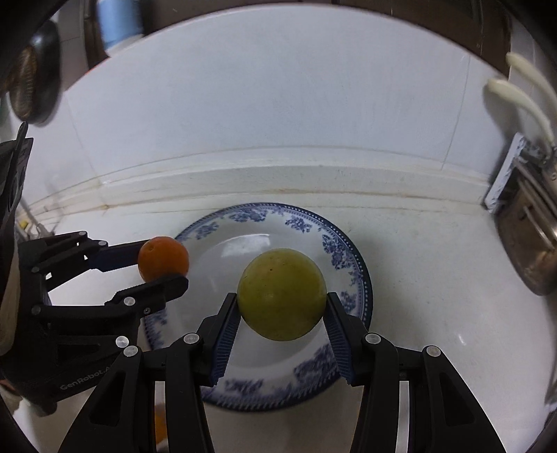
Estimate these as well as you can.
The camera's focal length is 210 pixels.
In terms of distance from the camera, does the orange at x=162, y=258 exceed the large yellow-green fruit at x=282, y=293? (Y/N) Y.
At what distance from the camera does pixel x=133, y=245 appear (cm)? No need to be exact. Somewhere near 13 cm.
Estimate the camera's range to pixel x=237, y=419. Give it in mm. 120 mm from the camera.
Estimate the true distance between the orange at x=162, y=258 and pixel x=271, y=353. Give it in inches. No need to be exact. Approximately 4 in.
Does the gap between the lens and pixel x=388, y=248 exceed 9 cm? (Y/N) Y.
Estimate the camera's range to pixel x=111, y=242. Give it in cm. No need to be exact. Estimated at 25 cm.
